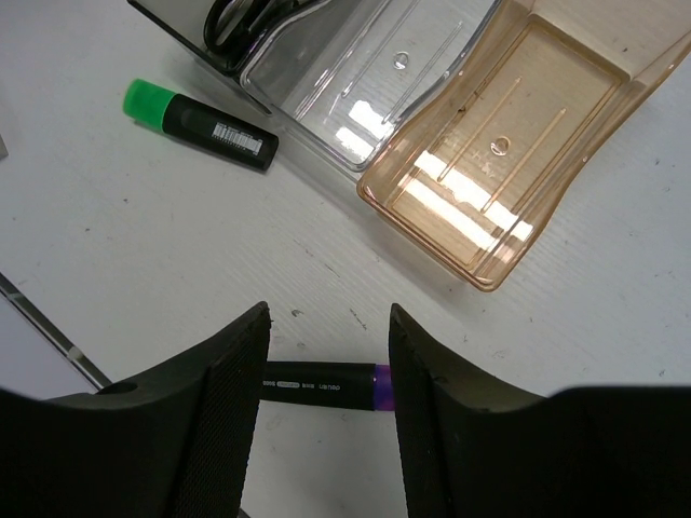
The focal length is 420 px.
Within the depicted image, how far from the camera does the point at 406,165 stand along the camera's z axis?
258 millimetres

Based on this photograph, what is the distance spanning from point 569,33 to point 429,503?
0.272m

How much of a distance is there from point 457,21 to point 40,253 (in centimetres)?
32.1

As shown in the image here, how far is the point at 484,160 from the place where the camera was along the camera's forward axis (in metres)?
0.253

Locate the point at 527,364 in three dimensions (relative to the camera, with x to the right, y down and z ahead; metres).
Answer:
(0.106, 0.058, 0.246)

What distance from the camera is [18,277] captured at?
299 mm

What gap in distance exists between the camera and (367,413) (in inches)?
10.22

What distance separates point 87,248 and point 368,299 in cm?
19.8

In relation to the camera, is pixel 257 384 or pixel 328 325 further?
pixel 328 325

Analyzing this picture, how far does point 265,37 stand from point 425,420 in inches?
7.89

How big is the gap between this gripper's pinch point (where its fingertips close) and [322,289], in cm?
11.7

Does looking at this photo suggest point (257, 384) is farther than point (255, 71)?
No

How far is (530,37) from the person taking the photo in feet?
0.822

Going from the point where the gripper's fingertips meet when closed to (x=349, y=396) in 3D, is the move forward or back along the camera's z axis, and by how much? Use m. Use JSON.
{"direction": "forward", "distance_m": 0.097}

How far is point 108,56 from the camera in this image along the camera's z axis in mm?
293

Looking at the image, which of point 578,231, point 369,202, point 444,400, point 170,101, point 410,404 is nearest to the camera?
point 444,400

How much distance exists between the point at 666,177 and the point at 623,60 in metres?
0.072

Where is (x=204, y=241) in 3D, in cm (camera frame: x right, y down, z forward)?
(-9.3, -1.6, 27.8)

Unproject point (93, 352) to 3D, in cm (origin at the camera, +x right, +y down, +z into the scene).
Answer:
(-17.4, 6.0, 28.9)

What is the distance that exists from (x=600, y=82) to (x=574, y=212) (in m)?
0.077

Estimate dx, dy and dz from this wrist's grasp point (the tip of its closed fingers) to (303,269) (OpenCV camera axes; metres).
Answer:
(-0.020, -0.014, 0.119)

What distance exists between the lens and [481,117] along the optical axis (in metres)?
0.254

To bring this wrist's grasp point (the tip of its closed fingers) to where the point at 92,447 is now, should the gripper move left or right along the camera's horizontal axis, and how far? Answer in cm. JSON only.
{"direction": "left", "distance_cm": 2.4}

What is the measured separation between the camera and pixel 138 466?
0.058 m

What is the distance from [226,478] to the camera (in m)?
0.096

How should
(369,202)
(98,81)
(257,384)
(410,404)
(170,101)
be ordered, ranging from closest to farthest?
(410,404), (257,384), (369,202), (170,101), (98,81)

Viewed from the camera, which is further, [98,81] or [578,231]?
[98,81]
